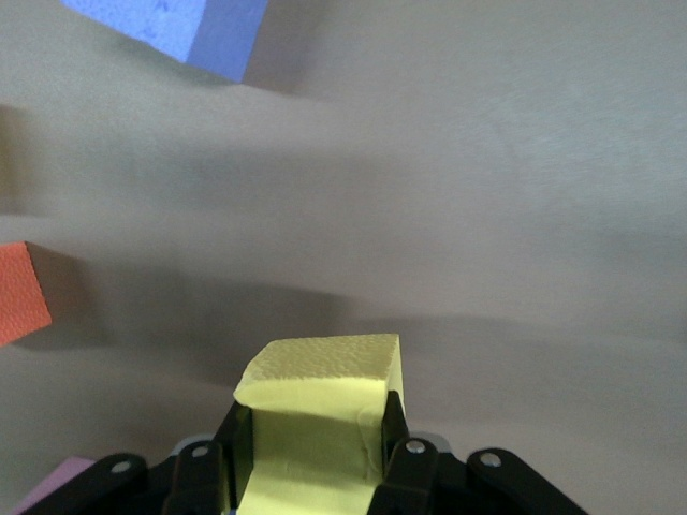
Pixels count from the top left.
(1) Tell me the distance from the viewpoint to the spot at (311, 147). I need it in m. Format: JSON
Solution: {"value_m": 0.233}
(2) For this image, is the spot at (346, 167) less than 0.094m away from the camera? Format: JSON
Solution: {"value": false}
